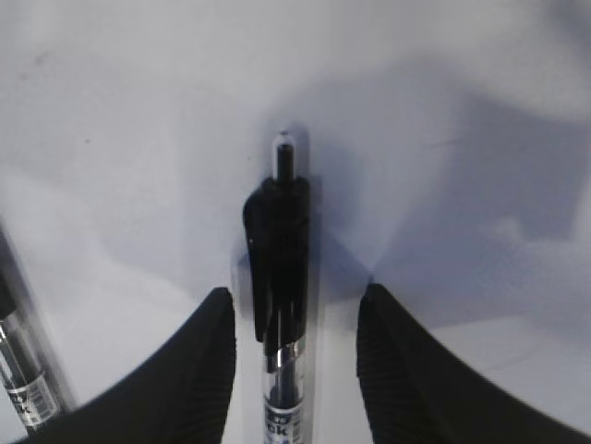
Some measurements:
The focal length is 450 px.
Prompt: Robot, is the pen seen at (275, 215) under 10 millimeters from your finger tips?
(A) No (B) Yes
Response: (A) No

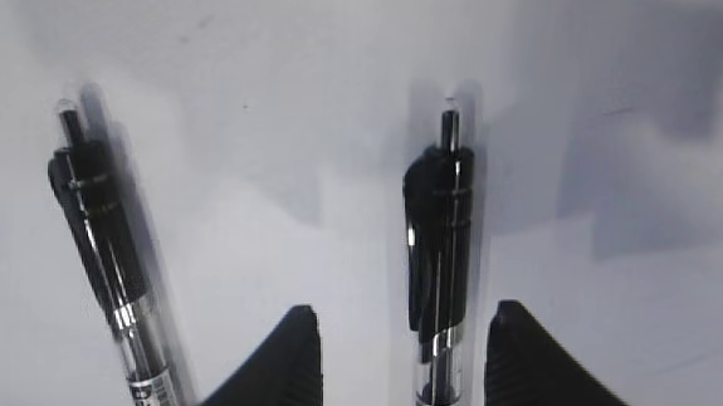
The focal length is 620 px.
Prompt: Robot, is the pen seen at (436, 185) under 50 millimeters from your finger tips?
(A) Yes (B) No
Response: (A) Yes

